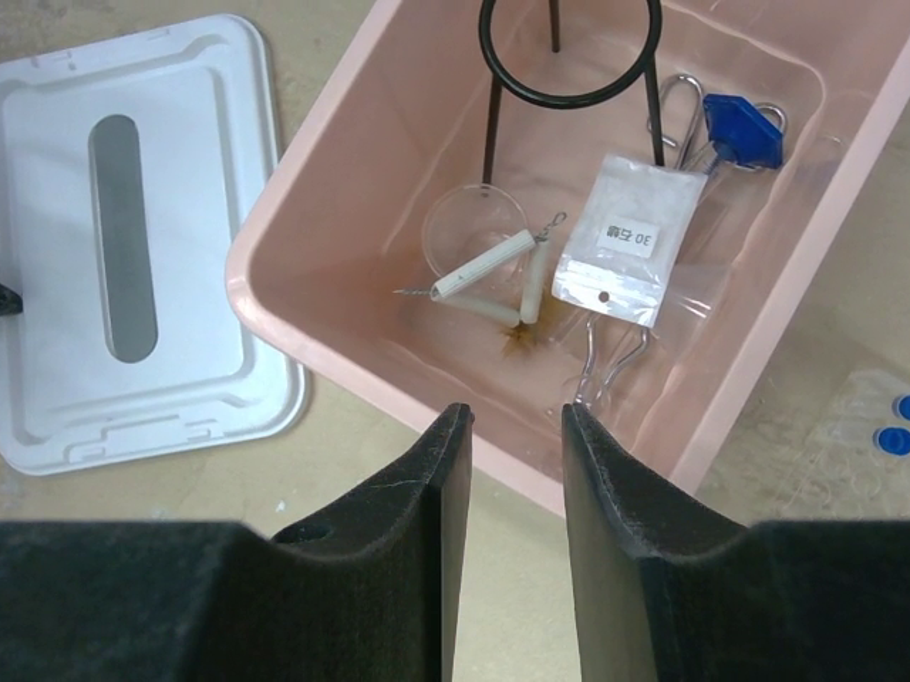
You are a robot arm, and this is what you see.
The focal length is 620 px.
**Considering only the vertical axis of the image, is the pink plastic tub at x=826, y=57 down or up from the small white packet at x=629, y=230?**
up

**Is the small white packet less than 80mm wide?**
yes

**Is the pink plastic tub at x=826, y=57 sitting left or right of the small white packet in the photo?**
right

